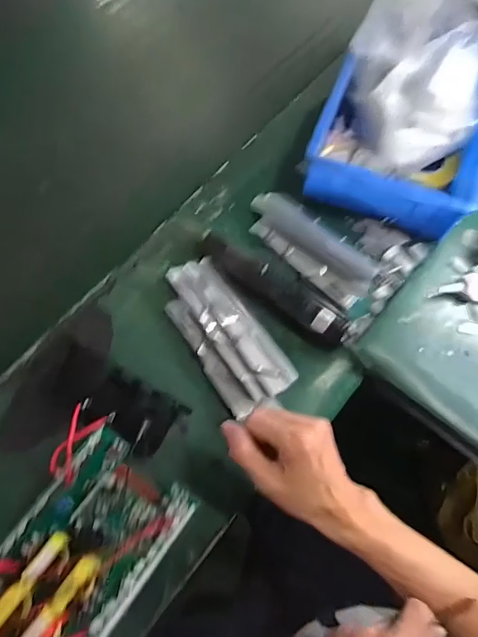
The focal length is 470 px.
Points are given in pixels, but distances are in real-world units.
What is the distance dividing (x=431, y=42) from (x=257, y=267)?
1.184ft

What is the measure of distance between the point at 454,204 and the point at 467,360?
0.593 ft

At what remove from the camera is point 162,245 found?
58.3 centimetres

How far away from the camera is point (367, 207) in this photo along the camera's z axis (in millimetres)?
578

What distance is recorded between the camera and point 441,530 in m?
1.052

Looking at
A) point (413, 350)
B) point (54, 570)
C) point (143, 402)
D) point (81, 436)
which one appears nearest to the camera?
point (54, 570)

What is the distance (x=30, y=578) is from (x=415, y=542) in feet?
1.069

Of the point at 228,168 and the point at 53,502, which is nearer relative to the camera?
the point at 53,502

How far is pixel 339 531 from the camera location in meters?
0.394

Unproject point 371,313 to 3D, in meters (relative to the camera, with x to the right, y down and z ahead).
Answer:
(0.157, -0.006, 0.558)

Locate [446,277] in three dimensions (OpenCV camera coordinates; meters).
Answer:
(0.257, -0.051, 0.585)

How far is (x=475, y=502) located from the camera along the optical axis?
3.313 feet

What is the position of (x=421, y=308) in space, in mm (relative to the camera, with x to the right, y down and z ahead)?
(220, -12, 568)

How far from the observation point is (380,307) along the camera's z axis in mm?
561

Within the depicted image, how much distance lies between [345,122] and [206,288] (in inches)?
12.29

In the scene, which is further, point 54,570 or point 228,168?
point 228,168

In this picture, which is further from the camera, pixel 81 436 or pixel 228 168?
pixel 228 168

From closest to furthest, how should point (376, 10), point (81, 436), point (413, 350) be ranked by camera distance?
point (81, 436)
point (413, 350)
point (376, 10)

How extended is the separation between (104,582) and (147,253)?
0.357 metres

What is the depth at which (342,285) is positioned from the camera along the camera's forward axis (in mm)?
562

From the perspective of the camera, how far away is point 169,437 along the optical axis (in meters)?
0.494

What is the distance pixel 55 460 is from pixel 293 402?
25.9cm

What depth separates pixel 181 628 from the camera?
611 mm
